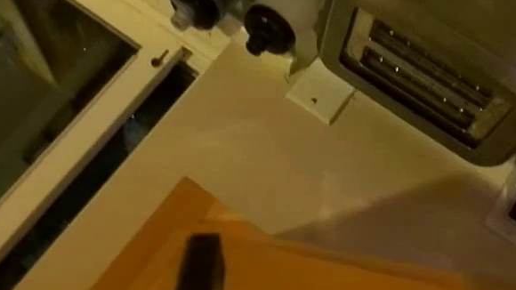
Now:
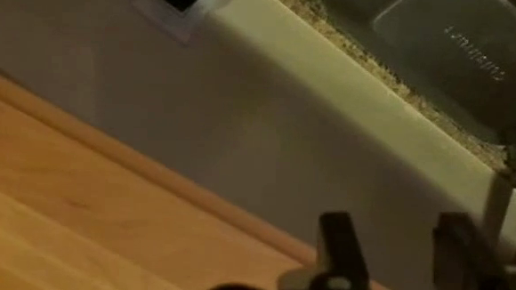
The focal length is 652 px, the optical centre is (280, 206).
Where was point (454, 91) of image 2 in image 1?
out of view
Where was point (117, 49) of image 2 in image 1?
[471, 260]
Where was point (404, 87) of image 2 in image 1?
out of view
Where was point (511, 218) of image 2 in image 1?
out of view
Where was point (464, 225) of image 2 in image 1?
on the gripper
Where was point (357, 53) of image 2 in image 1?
out of view
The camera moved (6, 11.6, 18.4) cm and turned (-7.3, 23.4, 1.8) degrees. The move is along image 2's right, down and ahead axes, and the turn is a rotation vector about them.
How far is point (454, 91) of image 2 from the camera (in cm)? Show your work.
Match in image 1: out of view, so can't triangulate
Depth ≈ 68.1 cm
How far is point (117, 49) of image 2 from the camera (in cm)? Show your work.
Match in image 1: (471, 260)
Lens distortion: small
Corrected for the turn = (471, 260) rotated by (7.3, -23.4, -1.8) degrees = (199, 174)
Shift in y = 174 - 49 = 125 px
Pixels from centre = 174 - 206 = -32 px
Depth = (focal length · move down - pixels from centre · move ahead) / shift = (652 · 11.6 - (-32) · 18.4) / 125 = (7563.2 - (-588.8)) / 125 = 8152 / 125 = 65.2 cm
